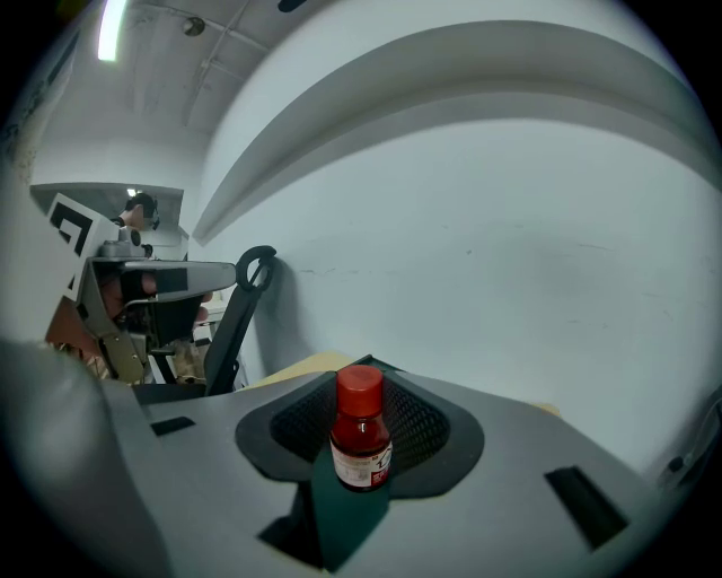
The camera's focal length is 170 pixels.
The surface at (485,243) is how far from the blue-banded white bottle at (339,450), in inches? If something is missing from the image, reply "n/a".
n/a
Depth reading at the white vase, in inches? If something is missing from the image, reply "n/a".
n/a
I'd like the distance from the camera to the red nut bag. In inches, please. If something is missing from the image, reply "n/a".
n/a
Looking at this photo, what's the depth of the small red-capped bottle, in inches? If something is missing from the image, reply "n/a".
Measured from the camera, the small red-capped bottle is 3.7 inches away.
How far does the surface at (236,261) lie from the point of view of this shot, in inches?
The range from the camera to the surface at (236,261) is 36.4 inches.
